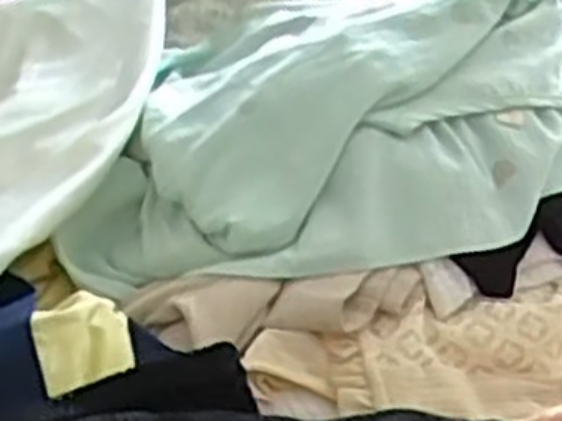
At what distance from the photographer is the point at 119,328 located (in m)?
0.540

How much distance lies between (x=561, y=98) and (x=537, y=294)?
144 millimetres

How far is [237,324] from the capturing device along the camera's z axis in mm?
558

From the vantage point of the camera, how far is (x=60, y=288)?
2.070 ft

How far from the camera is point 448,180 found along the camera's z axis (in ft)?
1.982

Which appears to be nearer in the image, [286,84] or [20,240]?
[20,240]

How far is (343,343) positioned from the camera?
546mm

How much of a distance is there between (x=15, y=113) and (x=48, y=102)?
0.022 metres

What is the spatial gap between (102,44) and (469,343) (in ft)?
1.238

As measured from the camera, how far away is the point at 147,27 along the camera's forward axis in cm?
80.4

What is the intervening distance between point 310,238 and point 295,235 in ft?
0.045

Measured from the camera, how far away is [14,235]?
557 millimetres

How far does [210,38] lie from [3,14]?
0.155 m

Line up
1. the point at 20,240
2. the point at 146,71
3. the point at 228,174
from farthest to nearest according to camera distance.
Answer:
the point at 146,71, the point at 228,174, the point at 20,240

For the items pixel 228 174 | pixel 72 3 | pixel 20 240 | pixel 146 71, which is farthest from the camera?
pixel 72 3

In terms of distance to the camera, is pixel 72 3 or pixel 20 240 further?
pixel 72 3

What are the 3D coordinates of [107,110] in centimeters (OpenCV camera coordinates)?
(-11.0, -6.4, 70.1)

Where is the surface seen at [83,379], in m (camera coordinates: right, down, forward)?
(-0.090, 0.079, 0.501)

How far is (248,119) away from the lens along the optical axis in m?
0.630

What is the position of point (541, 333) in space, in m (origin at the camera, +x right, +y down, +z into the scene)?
(0.146, 0.069, 0.571)

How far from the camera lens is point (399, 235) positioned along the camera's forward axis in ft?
1.902

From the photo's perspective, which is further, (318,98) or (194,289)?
(318,98)
